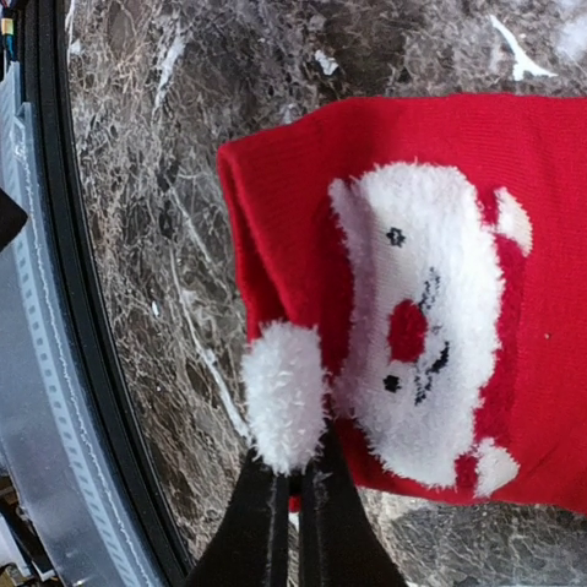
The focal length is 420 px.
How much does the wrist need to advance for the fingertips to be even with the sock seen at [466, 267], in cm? Roughly 1.4 cm
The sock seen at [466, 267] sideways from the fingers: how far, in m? 0.031 m to the right
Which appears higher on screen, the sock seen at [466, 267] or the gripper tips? The sock seen at [466, 267]
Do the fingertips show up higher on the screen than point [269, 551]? Yes
